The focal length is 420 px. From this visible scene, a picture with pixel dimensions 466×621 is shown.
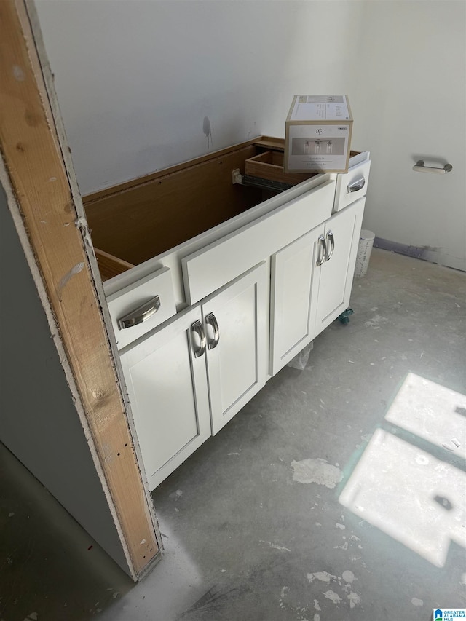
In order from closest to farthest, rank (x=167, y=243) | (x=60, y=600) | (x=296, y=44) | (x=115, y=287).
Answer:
(x=115, y=287)
(x=60, y=600)
(x=167, y=243)
(x=296, y=44)

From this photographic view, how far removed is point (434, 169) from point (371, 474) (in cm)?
176

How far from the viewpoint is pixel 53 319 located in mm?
696

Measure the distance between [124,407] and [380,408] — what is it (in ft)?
3.75

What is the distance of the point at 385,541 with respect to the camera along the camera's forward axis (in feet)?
4.19

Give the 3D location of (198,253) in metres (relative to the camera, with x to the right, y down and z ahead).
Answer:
(-0.09, -0.15, 1.11)

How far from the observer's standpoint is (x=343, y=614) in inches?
44.1

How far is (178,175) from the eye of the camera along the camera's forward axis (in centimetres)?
160

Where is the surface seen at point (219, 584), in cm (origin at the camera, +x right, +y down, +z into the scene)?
(-4, 76, 119)

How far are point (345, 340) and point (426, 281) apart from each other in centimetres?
80

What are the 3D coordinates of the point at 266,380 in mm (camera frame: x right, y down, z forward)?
(130, 274, 1666)

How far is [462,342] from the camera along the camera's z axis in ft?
6.63

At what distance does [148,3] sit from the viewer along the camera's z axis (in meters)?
1.31

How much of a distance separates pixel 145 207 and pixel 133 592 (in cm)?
120

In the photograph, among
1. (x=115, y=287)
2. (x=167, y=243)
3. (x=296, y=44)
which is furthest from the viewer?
(x=296, y=44)

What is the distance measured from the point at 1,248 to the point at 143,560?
3.13 ft

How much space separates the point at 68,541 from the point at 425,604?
3.40 ft

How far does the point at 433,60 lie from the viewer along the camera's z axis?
220 centimetres

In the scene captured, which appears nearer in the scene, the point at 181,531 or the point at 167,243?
the point at 181,531

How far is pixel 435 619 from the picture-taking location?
43.6 inches

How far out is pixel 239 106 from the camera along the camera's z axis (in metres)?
1.82

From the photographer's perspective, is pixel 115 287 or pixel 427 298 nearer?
pixel 115 287

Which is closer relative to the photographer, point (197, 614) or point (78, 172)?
point (197, 614)
